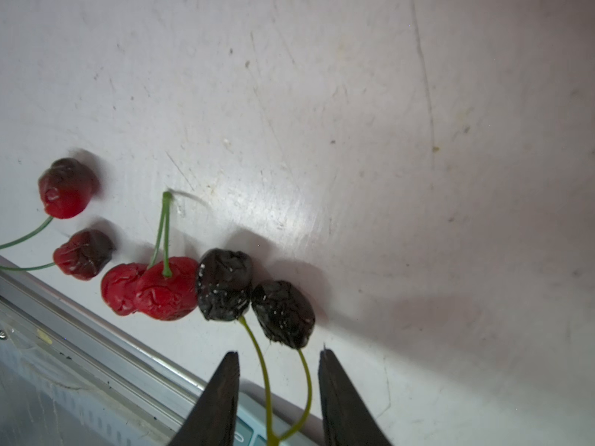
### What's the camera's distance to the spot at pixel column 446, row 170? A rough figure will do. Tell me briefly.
About 9 centimeters from the camera.

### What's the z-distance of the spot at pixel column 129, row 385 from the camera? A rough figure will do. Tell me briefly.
Estimated at 18 centimeters.

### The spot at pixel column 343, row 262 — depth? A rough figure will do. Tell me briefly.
Estimated at 11 centimeters.

